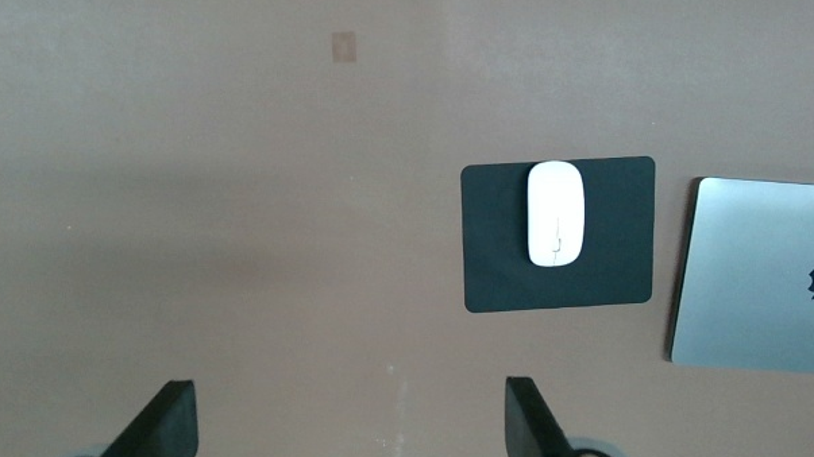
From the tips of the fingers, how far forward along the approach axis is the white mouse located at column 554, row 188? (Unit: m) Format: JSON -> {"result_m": 0.382}
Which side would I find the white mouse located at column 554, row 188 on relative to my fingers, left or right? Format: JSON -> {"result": "right"}
